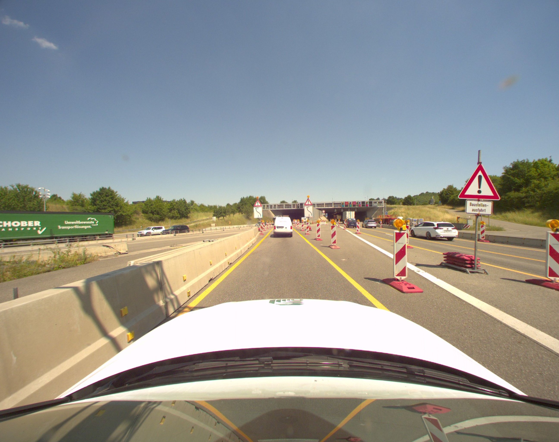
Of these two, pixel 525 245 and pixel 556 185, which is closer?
pixel 525 245

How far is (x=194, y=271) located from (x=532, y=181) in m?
68.2

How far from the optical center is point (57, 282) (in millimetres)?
5394

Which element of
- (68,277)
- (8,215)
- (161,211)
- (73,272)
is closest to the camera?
(68,277)

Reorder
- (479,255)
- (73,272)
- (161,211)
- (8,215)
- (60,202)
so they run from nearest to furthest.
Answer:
(73,272)
(479,255)
(8,215)
(60,202)
(161,211)

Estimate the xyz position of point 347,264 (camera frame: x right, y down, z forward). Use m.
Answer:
(2.22, 1.52, 7.29)

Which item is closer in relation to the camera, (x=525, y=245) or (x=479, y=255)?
(x=479, y=255)

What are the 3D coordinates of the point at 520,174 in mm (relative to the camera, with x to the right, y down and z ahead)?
(53222, -9925, 47059)

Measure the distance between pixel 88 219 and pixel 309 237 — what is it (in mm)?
32200

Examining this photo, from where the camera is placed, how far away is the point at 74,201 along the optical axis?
46.5m

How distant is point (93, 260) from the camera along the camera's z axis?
332 inches

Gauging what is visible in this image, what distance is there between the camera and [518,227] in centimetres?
3168

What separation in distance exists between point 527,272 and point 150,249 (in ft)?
53.6

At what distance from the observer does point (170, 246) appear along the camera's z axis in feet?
43.0

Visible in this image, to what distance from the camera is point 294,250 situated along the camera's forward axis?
35.5 feet

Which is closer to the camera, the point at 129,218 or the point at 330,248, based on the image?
the point at 330,248

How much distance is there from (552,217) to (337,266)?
159 ft

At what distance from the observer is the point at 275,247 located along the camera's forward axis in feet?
39.8

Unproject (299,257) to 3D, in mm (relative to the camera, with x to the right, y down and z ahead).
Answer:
(645, 1537, 8597)

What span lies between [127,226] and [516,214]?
286ft

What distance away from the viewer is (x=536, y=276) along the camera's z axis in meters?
5.45

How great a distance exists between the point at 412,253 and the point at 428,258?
45.7 inches

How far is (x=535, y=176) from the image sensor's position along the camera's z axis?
44281 millimetres
